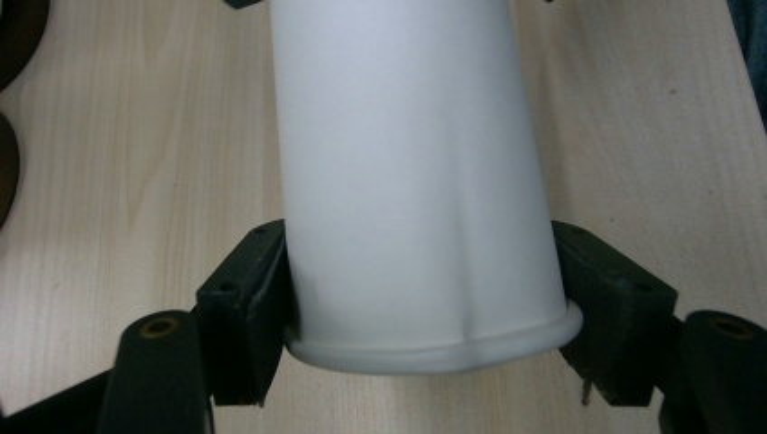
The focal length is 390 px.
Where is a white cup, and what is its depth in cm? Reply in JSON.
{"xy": [424, 266], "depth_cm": 6.1}
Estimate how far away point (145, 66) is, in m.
0.202
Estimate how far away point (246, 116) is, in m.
0.182
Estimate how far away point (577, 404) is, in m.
0.130
